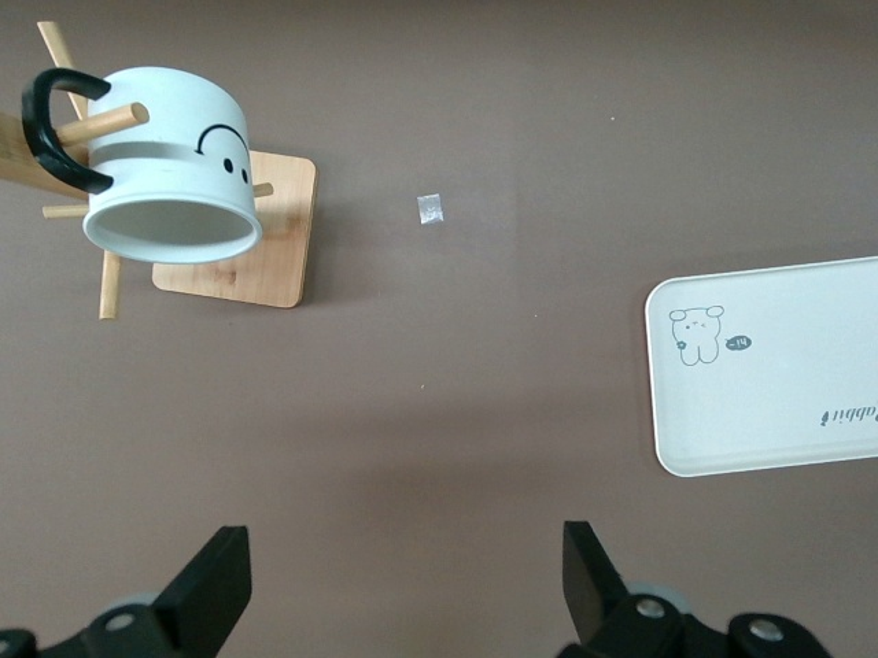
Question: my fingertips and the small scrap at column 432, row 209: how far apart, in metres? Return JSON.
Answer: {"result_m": 0.448}

